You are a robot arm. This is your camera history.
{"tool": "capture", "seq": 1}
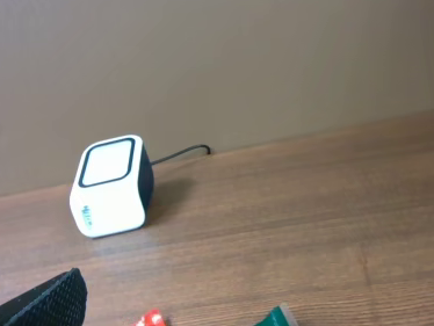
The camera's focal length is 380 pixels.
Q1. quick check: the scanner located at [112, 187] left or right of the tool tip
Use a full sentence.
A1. Relative to my fingers, the scanner located at [112, 187] is on my left.

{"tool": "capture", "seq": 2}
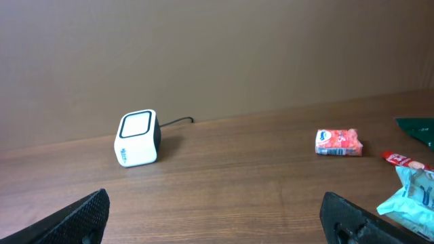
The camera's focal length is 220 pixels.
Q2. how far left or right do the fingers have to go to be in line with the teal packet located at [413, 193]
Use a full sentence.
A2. Taken left-right from the claw, the teal packet located at [413, 193] is located 24.6 cm to the right.

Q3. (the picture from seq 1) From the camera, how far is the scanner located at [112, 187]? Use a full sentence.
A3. From where the picture was taken, the scanner located at [112, 187] is about 46.2 cm away.

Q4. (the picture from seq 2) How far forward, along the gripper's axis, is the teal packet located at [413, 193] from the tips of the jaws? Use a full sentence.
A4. In the gripper's forward direction, the gap from the tips to the teal packet located at [413, 193] measures 13.9 cm.

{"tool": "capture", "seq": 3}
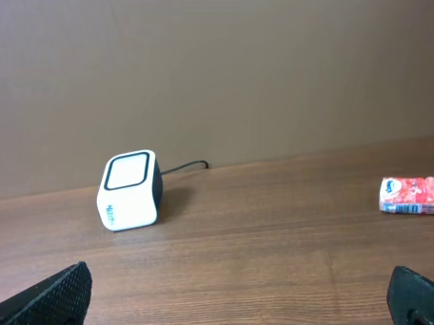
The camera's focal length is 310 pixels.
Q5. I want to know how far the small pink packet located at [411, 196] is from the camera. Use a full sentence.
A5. In this image, the depth of the small pink packet located at [411, 196] is roughly 39.0 cm.

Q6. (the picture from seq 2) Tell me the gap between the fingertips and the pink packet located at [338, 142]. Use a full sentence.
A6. The pink packet located at [338, 142] lies roughly 36.8 cm from the fingertips.

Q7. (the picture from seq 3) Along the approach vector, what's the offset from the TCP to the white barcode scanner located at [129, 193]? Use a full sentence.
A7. Along the tool axis, the white barcode scanner located at [129, 193] sits beyond the tool tip by 33.9 cm.

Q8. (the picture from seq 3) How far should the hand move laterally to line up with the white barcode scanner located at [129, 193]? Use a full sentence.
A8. The left-right offset of the white barcode scanner located at [129, 193] with respect to the end effector is 17.1 cm to the left.

